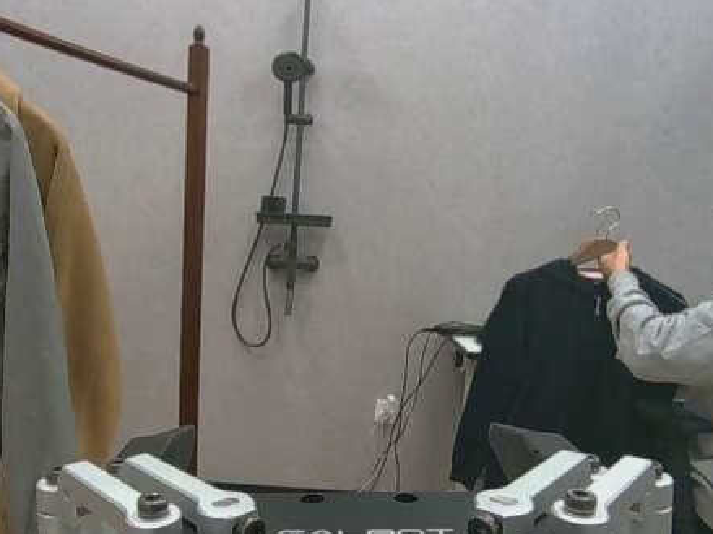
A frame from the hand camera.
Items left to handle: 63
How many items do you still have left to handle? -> I have 63 items left to handle.
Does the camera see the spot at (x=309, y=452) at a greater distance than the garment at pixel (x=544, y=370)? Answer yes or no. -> Yes
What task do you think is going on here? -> Handling or hanging up clothes.
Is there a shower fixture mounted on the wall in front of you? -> Yes, there is.
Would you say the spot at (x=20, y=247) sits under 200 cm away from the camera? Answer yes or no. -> Yes
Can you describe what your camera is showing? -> A person's arm holds up a dark jacket on a hanger at the right, with coats and a wooden rack at the left, a black shower fixture on a grey wall, and gripper parts along the bottom.
